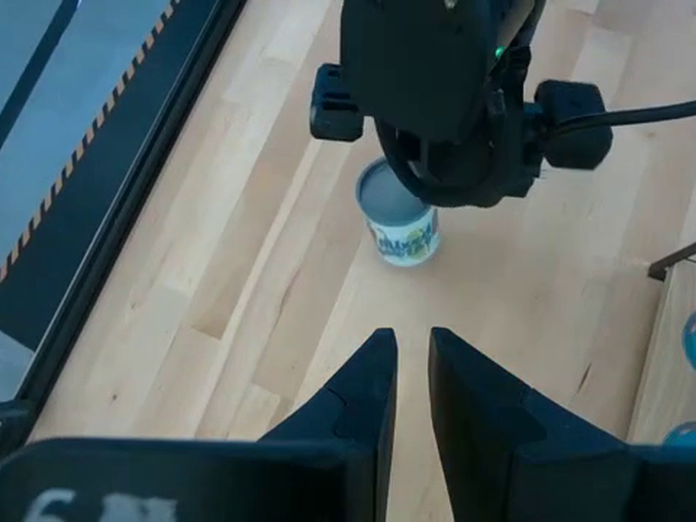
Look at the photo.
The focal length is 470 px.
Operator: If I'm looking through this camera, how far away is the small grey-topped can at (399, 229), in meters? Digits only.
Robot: 0.371
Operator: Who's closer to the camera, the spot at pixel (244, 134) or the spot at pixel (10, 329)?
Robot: spot at pixel (244, 134)
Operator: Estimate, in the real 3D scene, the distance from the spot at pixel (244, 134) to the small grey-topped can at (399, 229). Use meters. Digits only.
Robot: 0.246
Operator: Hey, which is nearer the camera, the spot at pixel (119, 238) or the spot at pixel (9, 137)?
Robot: spot at pixel (119, 238)
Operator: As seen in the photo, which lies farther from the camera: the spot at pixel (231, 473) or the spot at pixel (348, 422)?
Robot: spot at pixel (348, 422)
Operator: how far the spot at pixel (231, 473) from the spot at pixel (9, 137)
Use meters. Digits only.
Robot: 2.059
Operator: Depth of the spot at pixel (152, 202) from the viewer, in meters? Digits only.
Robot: 0.520
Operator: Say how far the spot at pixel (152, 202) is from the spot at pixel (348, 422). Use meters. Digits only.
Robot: 0.512
